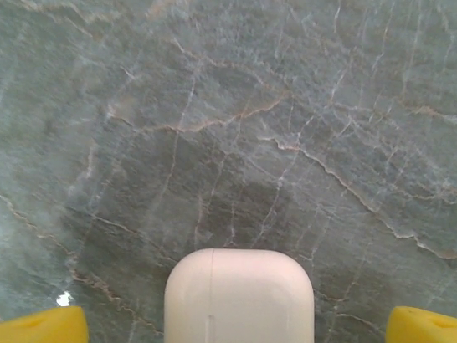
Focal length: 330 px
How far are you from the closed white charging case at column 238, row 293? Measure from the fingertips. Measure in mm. Close to 9 mm.
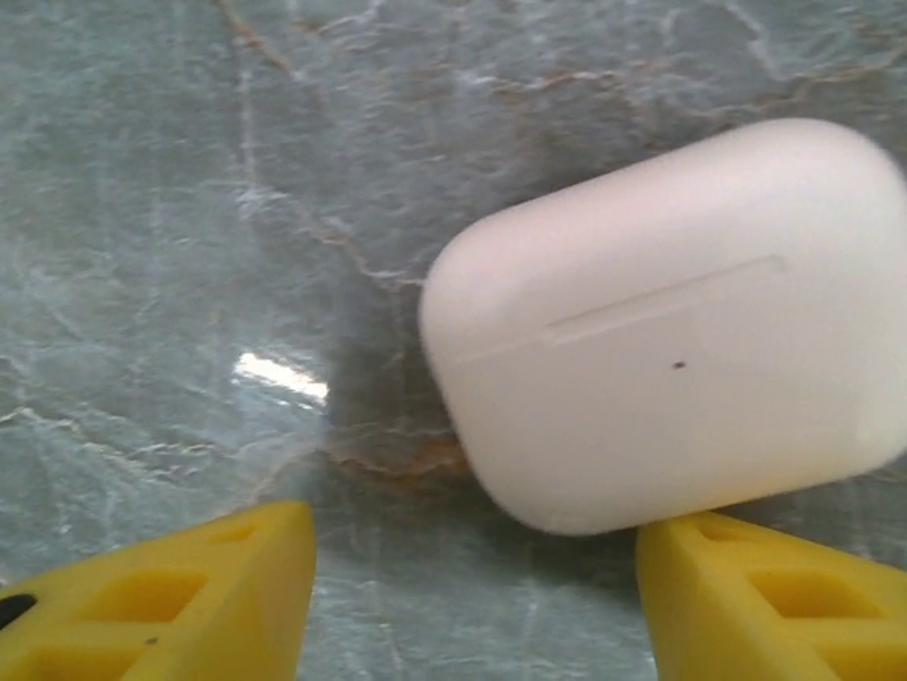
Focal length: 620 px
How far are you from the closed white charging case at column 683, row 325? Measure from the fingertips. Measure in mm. Close to 46 mm.
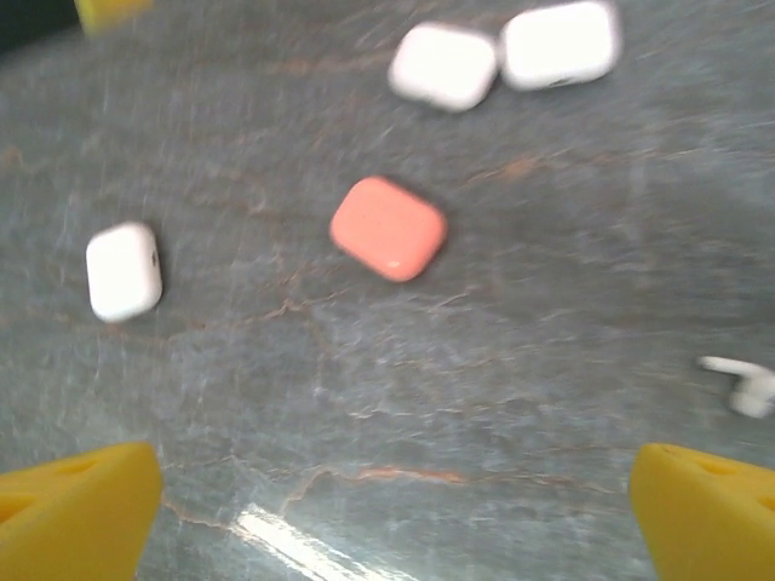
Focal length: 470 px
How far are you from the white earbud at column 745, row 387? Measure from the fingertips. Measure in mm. Close to 194 mm.
